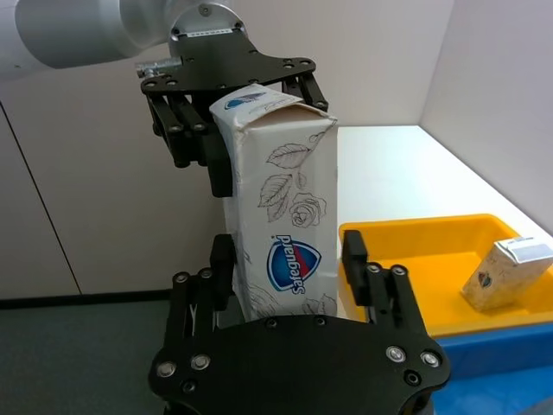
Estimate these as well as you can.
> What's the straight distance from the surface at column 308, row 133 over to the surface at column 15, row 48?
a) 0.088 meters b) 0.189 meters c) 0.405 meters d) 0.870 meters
c
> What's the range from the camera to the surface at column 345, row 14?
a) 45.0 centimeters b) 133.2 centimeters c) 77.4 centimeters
c
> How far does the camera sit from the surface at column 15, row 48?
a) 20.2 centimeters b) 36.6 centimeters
b
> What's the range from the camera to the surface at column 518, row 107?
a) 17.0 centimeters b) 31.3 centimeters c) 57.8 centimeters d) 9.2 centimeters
c
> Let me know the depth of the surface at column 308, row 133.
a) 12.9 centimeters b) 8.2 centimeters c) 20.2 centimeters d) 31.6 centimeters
a
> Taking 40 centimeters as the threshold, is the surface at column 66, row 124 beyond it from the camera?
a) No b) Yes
b
